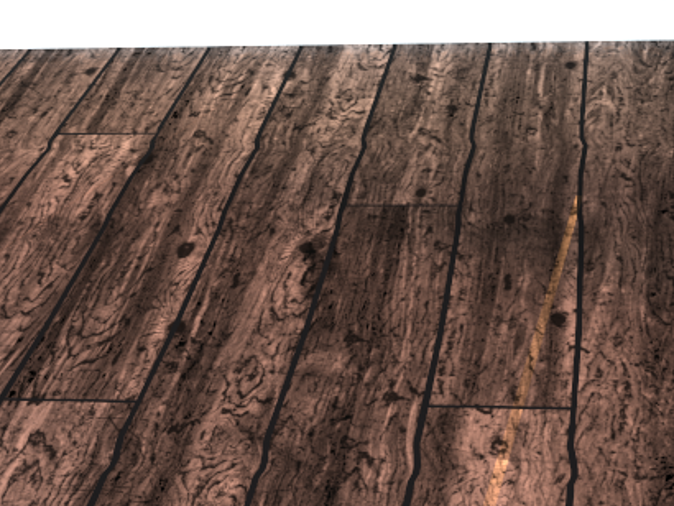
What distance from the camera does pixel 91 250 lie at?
2572mm

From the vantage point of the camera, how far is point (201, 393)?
218 cm

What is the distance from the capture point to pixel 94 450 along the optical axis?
82.2 inches

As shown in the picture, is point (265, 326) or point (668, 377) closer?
point (668, 377)

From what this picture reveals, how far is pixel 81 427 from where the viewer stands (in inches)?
84.2

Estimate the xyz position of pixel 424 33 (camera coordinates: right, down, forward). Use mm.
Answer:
(196, -488, 3223)

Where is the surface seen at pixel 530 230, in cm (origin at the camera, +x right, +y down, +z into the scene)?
(33, -4, 249)

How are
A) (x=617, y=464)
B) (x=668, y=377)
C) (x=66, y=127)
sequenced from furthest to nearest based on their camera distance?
(x=66, y=127) > (x=668, y=377) > (x=617, y=464)

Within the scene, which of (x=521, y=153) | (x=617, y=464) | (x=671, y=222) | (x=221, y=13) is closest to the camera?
(x=617, y=464)

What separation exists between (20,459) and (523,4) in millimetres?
1591

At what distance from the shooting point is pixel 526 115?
2878 mm

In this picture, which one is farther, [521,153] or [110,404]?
[521,153]

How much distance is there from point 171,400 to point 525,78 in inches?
48.1

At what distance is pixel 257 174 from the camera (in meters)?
2.76

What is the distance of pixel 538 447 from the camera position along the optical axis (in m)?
2.00

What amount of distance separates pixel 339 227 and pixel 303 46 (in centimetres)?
84

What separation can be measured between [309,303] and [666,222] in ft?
2.08

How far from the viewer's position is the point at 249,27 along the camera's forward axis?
3283 mm

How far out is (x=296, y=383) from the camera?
218cm

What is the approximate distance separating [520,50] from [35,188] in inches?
42.8

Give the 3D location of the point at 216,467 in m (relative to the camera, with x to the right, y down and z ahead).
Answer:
(-0.17, 0.30, 2.03)

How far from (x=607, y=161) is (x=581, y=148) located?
72 millimetres

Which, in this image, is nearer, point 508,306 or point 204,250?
point 508,306
